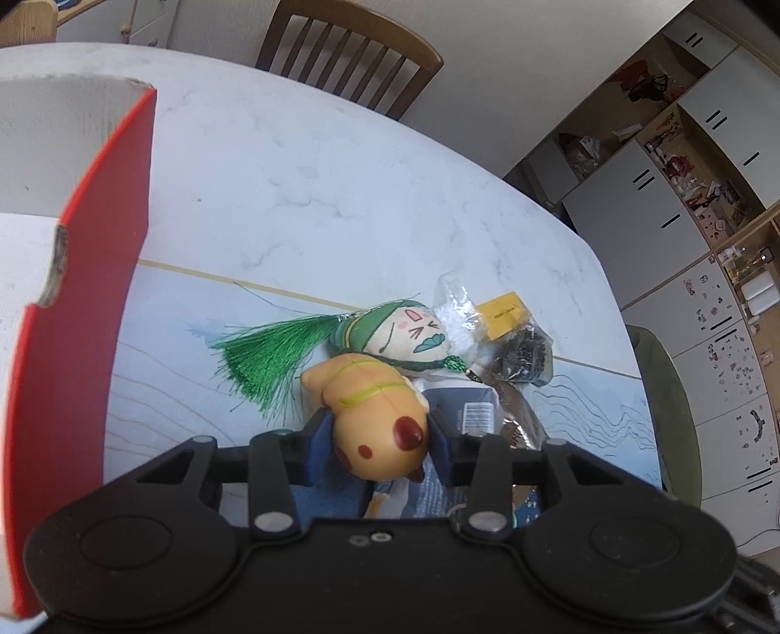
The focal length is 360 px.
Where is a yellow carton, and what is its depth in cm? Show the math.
Position in the image: (503, 314)
Edge pixels: (495, 298), (509, 332)
Apparent size = √((509 - 495)² + (332 - 298)²) = 37 px
True size ≈ 3.1 cm
Distance = focal length · true size / apparent size = 360 · 3.1 / 37 = 30.2 cm
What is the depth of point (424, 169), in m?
0.39
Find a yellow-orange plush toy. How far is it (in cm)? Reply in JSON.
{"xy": [380, 418], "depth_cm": 13.7}
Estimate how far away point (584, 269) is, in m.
0.52
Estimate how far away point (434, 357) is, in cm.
20.9
